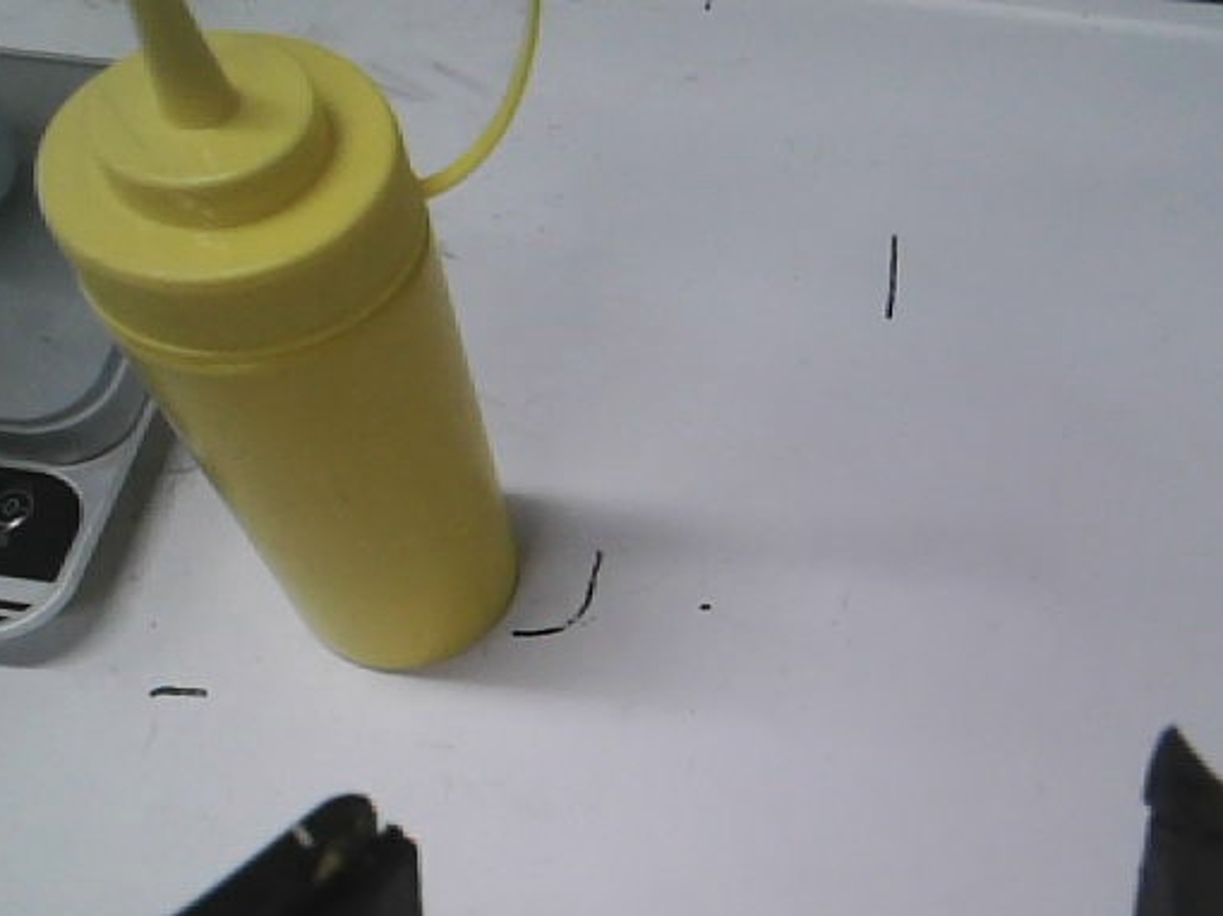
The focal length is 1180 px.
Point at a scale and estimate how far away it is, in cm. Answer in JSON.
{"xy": [70, 413], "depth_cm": 33.1}
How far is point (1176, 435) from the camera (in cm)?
38.7
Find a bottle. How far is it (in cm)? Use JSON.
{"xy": [231, 190], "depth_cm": 19.4}
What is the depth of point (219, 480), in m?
0.253
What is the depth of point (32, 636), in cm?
33.5
